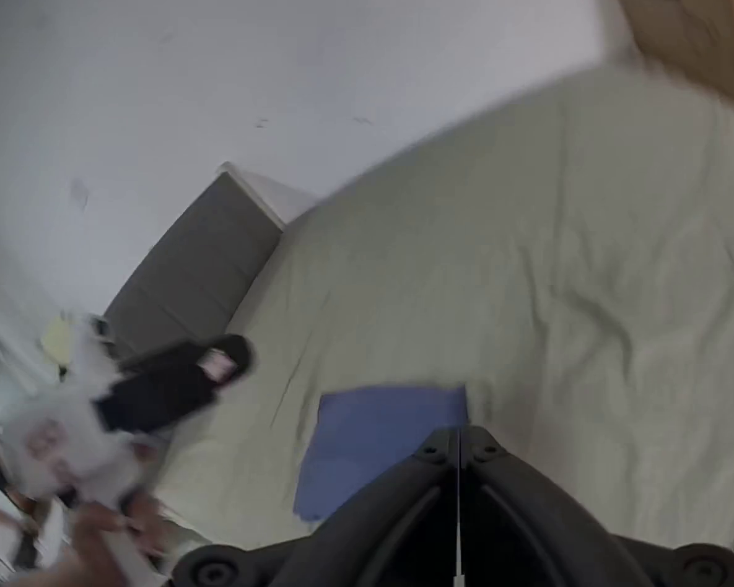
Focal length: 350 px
[INFO] extra camera distance the point at (258, 262) compared to the point at (272, 472): 0.825 m
[INFO] extra camera distance the point at (326, 221) compared to the point at (637, 77): 0.563 m
[INFO] extra camera distance the point at (407, 140) compared to the point at (578, 221): 0.725 m
[INFO] the point at (217, 23) z distance from camera: 0.959 m
[INFO] the point at (217, 23) distance from the point at (637, 77): 1.331 m
[INFO] range the point at (578, 221) to the point at (407, 140): 0.860 m
[INFO] 3D dist the point at (326, 221) to the point at (272, 472): 0.784 m
